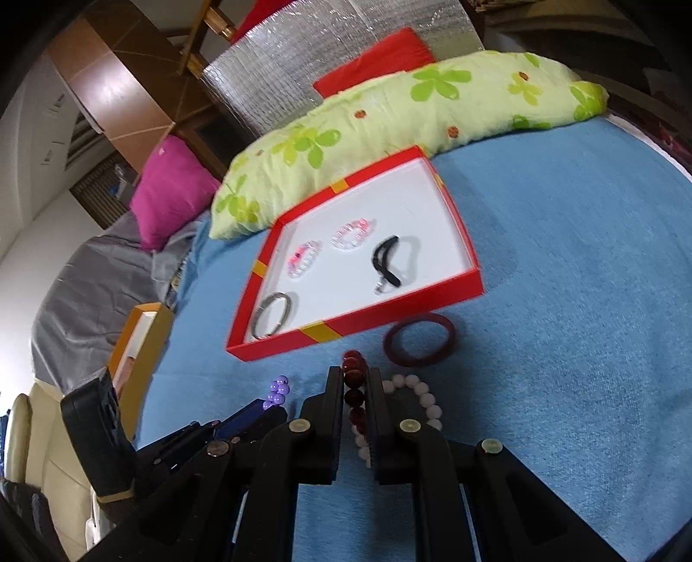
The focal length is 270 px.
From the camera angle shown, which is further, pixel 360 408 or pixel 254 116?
pixel 254 116

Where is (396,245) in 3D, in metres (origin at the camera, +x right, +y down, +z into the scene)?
(0.046, -0.060, 0.260)

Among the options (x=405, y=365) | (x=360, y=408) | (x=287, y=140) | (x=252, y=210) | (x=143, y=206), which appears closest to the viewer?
(x=360, y=408)

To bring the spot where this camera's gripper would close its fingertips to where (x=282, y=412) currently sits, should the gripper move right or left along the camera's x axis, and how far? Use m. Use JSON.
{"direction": "left", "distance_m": 0.054}

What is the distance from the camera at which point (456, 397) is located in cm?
15.1

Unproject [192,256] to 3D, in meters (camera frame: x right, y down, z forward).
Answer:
(-0.449, -0.138, 0.652)

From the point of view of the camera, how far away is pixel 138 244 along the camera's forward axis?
2.412 feet

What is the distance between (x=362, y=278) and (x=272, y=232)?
22.8 cm

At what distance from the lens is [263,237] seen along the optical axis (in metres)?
0.499

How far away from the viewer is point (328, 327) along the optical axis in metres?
0.217

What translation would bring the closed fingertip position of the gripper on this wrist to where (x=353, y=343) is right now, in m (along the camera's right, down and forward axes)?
(0.001, -0.004, 0.091)

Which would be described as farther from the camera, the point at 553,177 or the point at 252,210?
the point at 252,210

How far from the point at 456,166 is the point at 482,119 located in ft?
0.299

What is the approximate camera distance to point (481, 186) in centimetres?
25.3

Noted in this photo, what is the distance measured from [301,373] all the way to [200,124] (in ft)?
3.571

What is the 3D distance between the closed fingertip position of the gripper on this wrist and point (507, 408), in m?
0.095

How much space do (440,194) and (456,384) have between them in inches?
8.41

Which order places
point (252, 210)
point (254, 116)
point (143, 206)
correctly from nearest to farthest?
point (252, 210) → point (143, 206) → point (254, 116)

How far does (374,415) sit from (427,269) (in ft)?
0.539

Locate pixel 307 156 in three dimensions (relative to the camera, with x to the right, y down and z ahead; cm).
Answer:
(-7.2, -24.7, 38.9)

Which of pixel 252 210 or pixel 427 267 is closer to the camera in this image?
pixel 427 267

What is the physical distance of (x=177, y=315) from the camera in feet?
1.819

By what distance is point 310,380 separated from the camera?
22.3cm

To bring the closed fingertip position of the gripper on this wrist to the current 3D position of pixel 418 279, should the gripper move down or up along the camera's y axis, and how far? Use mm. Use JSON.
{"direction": "up", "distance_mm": 58}

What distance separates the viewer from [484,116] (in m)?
0.266

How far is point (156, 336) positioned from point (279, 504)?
64.7 cm

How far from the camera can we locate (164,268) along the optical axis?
0.664 metres
